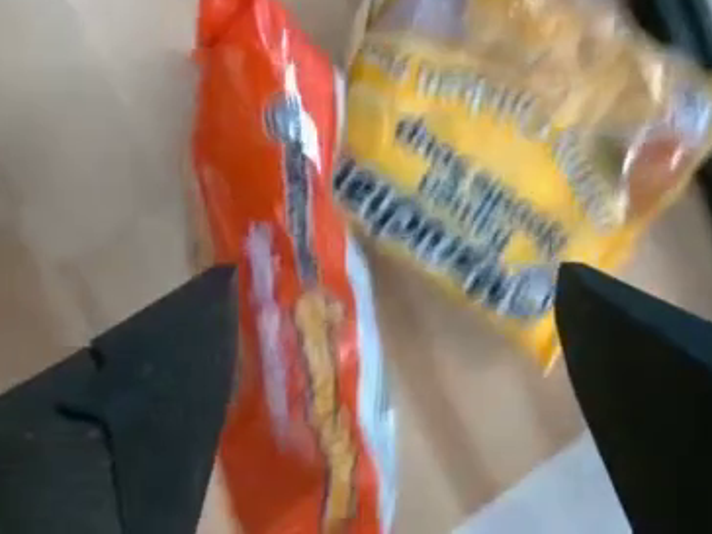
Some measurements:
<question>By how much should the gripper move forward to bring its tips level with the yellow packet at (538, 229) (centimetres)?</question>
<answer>9.4 centimetres</answer>
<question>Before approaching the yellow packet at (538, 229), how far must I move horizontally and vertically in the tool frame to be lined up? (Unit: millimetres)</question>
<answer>right by 52 millimetres, down by 32 millimetres</answer>
